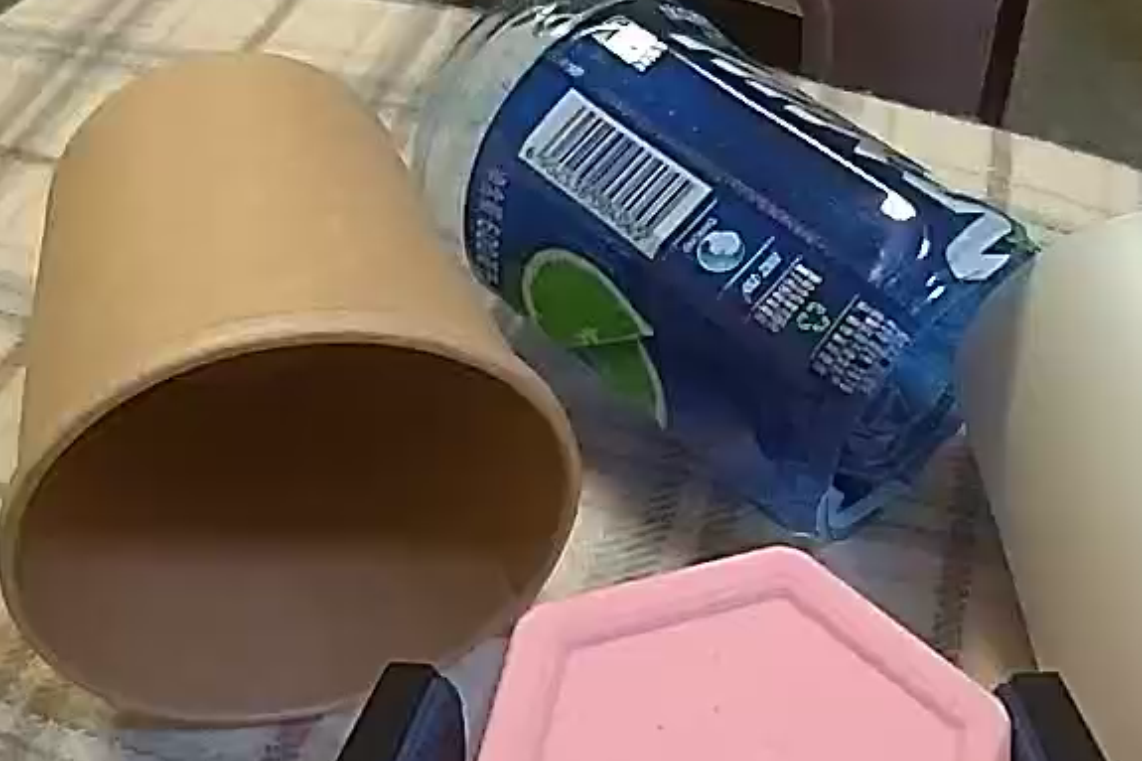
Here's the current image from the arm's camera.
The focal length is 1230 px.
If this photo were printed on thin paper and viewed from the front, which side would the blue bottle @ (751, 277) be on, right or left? right
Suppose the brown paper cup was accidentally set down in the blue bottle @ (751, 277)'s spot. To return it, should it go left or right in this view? left
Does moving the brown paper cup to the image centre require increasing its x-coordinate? yes
